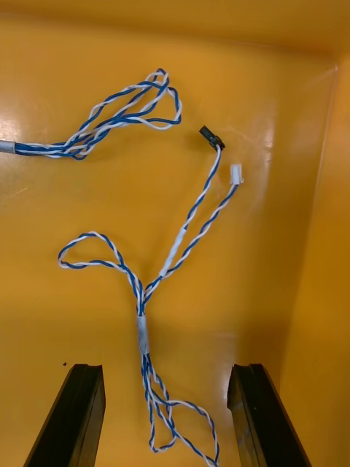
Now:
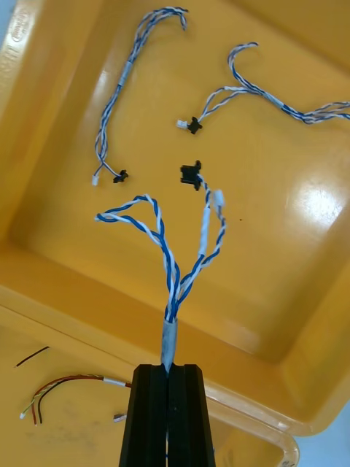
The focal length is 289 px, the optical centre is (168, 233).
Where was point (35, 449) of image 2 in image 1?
out of view
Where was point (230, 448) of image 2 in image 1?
out of view
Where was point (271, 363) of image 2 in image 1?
out of view
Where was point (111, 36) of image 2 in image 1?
out of view
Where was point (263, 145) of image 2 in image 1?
[27, 230]
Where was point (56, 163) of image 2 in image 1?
out of view
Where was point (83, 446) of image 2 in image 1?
out of view
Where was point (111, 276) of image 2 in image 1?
out of view
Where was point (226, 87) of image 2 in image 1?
out of view
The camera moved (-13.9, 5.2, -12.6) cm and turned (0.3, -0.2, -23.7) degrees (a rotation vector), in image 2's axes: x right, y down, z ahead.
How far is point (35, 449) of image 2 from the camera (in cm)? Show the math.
Same point in image 1: out of view, so can't triangulate
Depth: about 31.8 cm
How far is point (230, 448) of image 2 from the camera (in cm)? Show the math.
Same point in image 1: out of view, so can't triangulate
Depth: about 30.6 cm
